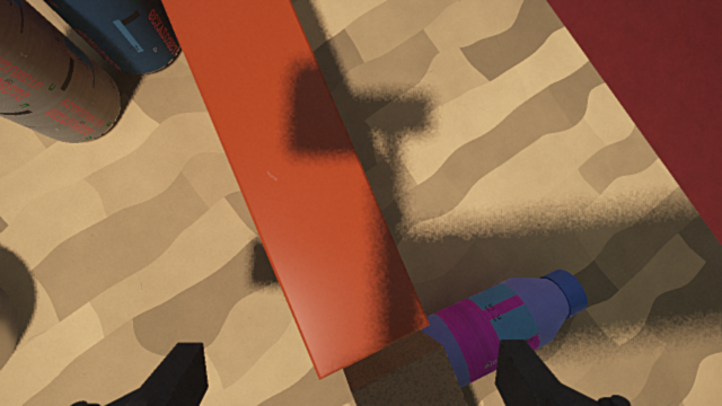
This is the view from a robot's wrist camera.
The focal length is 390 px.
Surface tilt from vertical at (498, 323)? 67°
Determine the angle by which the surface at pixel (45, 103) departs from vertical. 0°
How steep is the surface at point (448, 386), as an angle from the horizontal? 0°
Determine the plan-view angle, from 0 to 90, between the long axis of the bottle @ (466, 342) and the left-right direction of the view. 22°
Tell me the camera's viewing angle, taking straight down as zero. 11°
